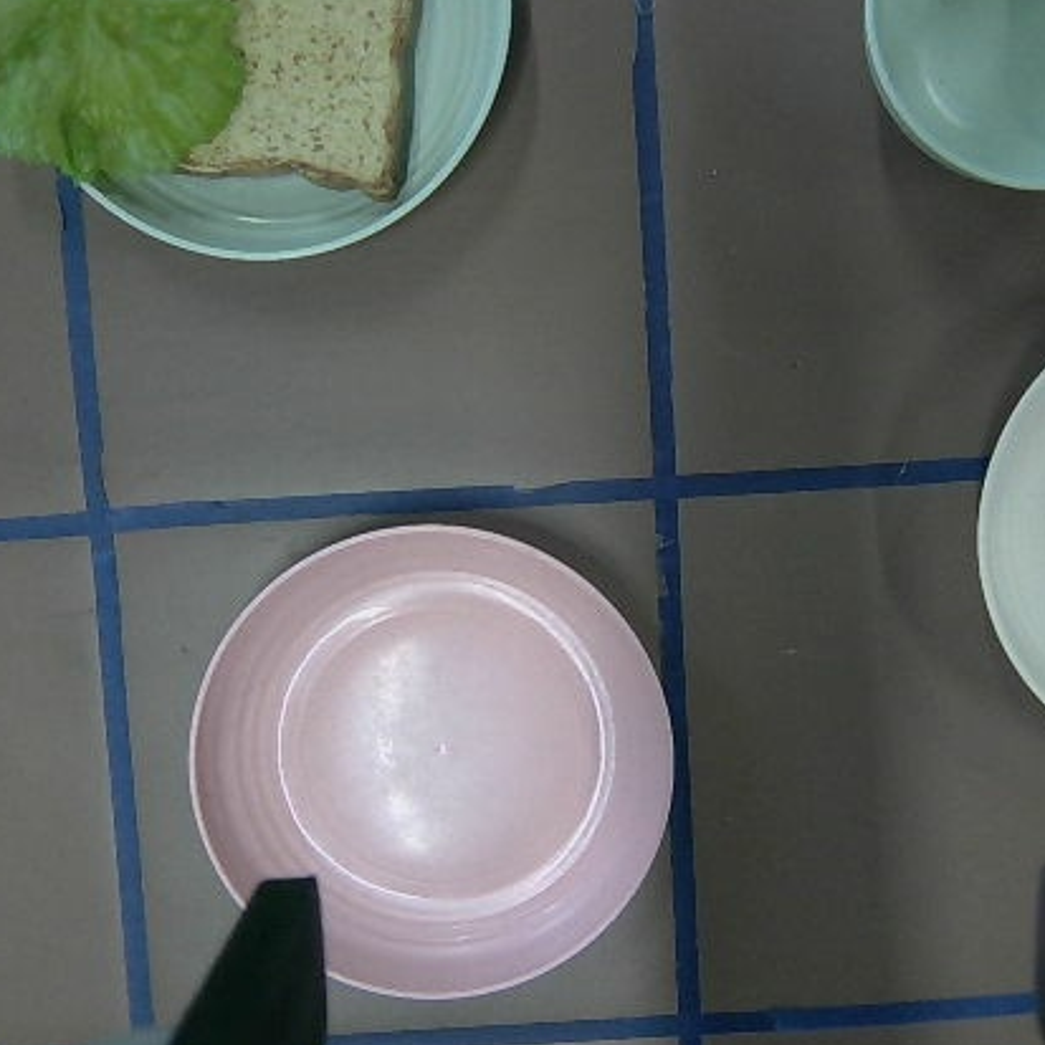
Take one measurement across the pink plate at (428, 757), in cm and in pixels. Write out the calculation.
Real size ≈ 21.0 cm
Edges: (249, 606), (621, 911)
Apparent size = √((621 − 249)² + (911 − 606)²) = 481 px
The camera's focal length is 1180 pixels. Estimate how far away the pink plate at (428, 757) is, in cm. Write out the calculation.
Depth = focal length × real size / apparent size = 1180 × 21.0 / 481 = 51.5 cm
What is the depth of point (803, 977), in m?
0.546
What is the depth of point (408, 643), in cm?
51.9
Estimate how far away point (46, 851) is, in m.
0.535
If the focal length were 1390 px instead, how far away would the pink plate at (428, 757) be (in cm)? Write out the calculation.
Depth = focal length × real size / apparent size = 1390 × 21.0 / 481 = 60.7 cm
